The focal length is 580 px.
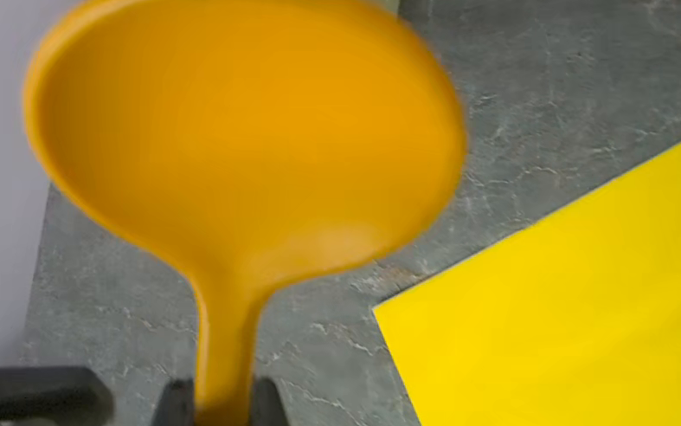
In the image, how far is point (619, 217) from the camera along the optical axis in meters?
0.32

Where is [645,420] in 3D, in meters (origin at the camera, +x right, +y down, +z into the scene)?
(0.128, 0.079, 0.315)

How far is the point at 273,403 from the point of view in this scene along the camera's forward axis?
9.3 cm

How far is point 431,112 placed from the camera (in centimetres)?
6.4

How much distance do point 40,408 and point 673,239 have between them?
0.912 feet

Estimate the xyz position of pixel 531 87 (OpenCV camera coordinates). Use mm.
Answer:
(101, -67, 342)

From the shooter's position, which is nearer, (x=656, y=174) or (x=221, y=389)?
(x=221, y=389)

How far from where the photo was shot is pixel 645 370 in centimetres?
31.4

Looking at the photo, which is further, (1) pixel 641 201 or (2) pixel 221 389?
(1) pixel 641 201

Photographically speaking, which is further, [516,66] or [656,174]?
[516,66]

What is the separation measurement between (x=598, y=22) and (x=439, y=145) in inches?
11.70

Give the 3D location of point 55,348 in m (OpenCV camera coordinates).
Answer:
(-0.294, 0.131, 0.595)

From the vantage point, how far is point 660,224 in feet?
1.01

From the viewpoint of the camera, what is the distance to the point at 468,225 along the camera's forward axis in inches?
14.18

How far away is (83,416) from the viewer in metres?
0.14

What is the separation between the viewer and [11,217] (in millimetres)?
631

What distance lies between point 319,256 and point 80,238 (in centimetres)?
57.4

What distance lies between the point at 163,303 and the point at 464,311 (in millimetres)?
261

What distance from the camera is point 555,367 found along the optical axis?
0.33 m

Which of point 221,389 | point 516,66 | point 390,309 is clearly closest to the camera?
point 221,389

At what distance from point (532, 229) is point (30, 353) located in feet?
1.76

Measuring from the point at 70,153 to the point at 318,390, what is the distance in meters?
0.37

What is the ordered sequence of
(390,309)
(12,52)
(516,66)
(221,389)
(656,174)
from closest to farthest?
(221,389) → (656,174) → (516,66) → (390,309) → (12,52)
